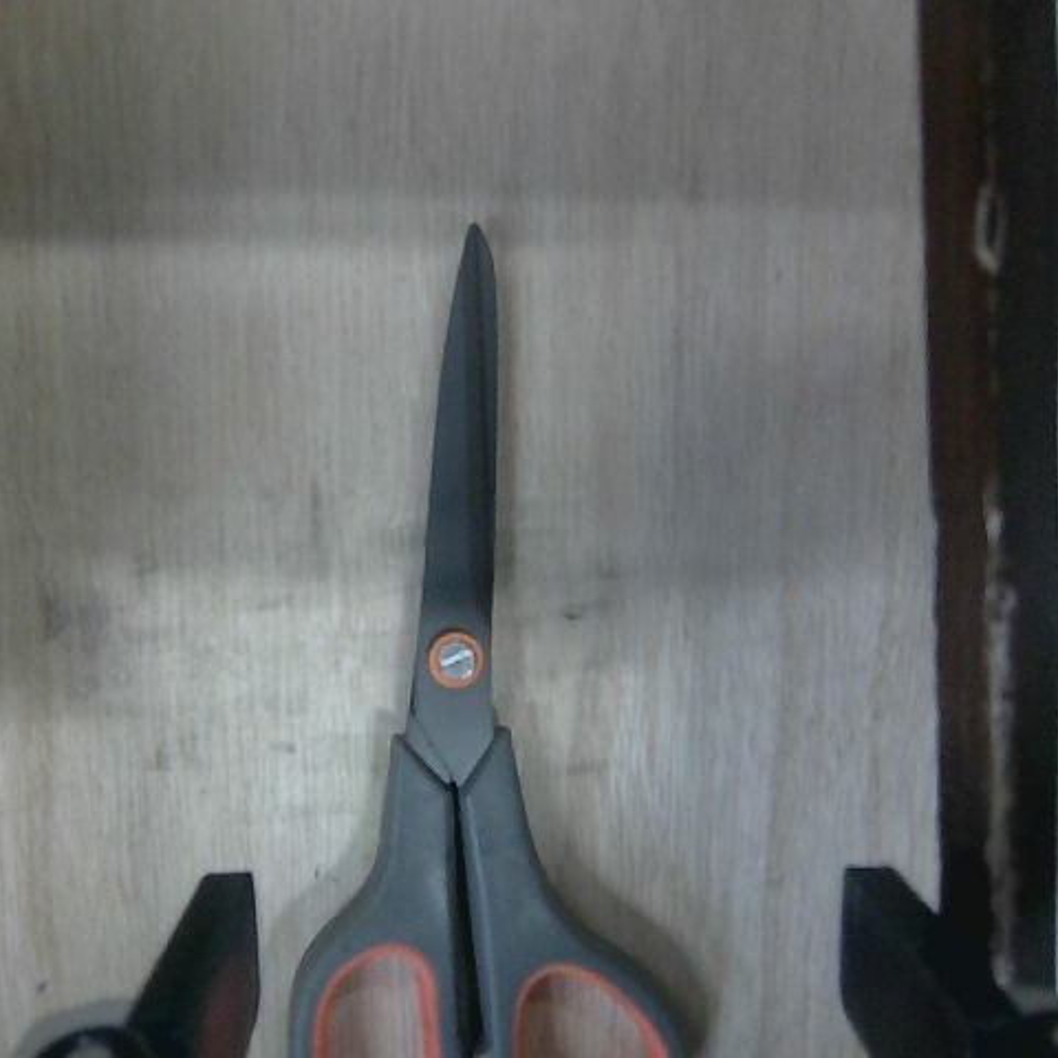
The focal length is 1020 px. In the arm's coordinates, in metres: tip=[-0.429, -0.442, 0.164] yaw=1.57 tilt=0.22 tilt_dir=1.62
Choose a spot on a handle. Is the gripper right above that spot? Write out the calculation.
Handle: at (530, 942)
Spot straight below the gripper: (491, 820)
Offset right in the image ~ 0.007 m
Offset up in the image ~ -0.025 m
Image right, in the arm's axes = (cos(yaw), sin(yaw)) = (cos(1.57), sin(1.57)) = (0.001, 1.000)
Image up, in the arm's axes = (-sin(yaw), cos(yaw)) = (-1.000, 0.001)
Move = offset right * image right + offset up * image up = 0.007 * (0.001, 1.000) + (-0.025) * (-1.000, 0.001) = (0.025, 0.007) m
New position = tip + move = (-0.429, -0.442) + (0.025, 0.007) = (-0.404, -0.435) m
Distance to move = sqrt(0.025**2 + 0.007**2) = 0.026 m
Lined up (within 0.02 m)? 0.026 >= 0.02, so no
